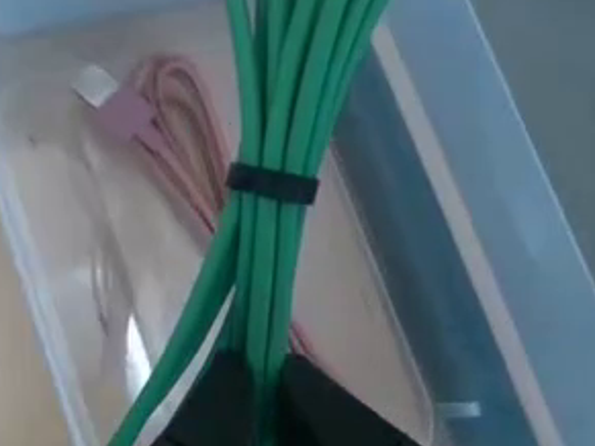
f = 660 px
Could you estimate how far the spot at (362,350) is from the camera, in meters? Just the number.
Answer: 0.233
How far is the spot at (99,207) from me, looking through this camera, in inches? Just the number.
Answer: 8.6
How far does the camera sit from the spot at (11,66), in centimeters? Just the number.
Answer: 22.1
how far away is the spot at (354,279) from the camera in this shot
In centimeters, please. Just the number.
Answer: 24.1
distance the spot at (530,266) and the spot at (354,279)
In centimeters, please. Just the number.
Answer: 6.8
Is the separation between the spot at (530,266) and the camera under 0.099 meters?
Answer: No
